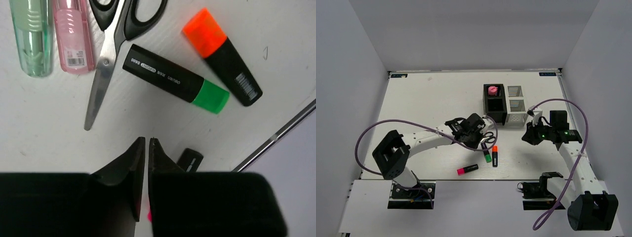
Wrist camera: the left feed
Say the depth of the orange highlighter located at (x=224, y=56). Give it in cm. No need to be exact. approx. 17 centimetres
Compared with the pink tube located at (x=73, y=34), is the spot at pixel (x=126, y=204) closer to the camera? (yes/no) yes
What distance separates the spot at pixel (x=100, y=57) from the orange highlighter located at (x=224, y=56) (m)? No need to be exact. approx. 0.11 metres
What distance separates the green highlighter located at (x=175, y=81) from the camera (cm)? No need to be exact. approx. 18 centimetres
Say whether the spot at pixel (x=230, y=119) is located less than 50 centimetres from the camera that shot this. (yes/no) yes
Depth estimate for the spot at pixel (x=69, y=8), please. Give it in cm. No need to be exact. approx. 15 centimetres
